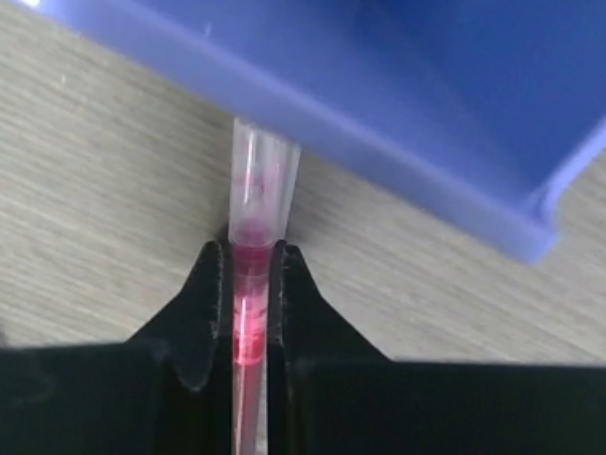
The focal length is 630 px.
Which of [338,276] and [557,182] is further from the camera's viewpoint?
[338,276]

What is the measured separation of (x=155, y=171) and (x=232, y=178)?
18 mm

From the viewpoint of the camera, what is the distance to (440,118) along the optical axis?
71 mm

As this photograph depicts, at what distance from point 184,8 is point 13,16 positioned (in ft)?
0.276

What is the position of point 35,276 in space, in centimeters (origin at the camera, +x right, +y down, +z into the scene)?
(-6.6, 1.2, 15.2)

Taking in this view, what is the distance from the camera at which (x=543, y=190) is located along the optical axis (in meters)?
0.064

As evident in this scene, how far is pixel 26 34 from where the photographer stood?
11.8cm

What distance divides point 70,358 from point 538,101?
0.055 m

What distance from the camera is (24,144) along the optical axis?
5.17 inches

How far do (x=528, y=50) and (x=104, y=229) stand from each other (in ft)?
0.346

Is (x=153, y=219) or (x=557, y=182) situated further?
(x=153, y=219)

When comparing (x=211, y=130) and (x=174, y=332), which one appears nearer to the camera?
(x=174, y=332)

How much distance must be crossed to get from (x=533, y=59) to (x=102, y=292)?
120mm

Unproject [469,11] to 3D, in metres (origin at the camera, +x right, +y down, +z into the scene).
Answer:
(0.024, -0.031, 0.088)

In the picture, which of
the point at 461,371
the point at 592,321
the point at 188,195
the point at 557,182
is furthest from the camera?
the point at 592,321

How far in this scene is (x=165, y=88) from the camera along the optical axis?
0.420 ft

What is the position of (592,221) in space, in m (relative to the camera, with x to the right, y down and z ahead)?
(0.073, -0.002, 0.162)

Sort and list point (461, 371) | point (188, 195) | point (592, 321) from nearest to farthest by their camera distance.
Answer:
point (461, 371) → point (188, 195) → point (592, 321)

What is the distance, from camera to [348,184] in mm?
147

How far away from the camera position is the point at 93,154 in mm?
135

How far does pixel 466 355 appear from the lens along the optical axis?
185 mm

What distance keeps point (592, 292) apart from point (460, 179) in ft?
0.449

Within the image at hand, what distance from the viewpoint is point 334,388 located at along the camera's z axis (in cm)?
4.0
